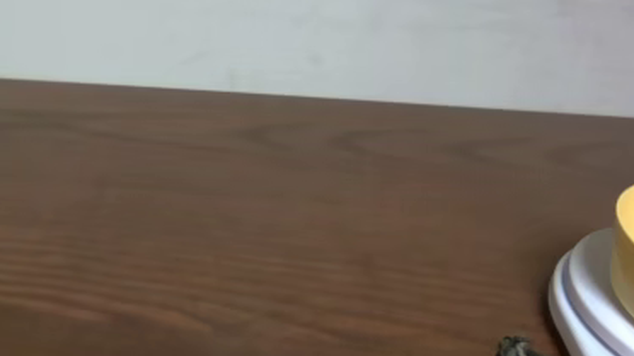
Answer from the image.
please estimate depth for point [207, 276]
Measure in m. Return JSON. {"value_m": 0.35}
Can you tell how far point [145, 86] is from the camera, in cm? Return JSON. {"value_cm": 60}
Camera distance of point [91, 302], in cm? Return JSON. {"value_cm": 31}
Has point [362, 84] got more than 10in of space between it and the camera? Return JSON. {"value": true}
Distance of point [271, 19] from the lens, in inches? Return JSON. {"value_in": 22}
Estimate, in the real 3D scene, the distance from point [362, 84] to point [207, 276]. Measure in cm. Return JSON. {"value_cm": 33}
